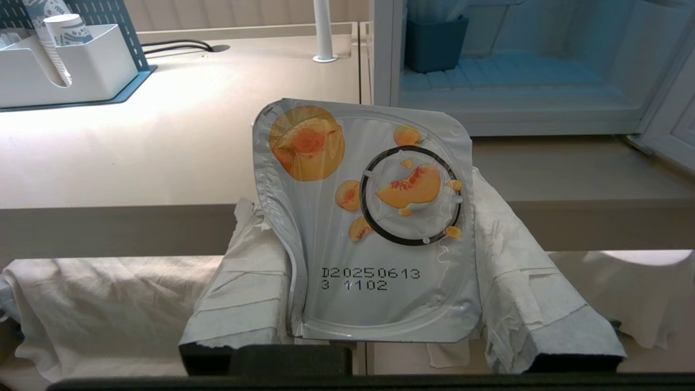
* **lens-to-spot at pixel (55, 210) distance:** 425 millimetres.
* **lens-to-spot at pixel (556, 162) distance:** 454 millimetres.
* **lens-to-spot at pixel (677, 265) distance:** 637 millimetres.
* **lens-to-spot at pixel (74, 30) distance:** 596 millimetres.
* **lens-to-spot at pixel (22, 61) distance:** 602 millimetres.
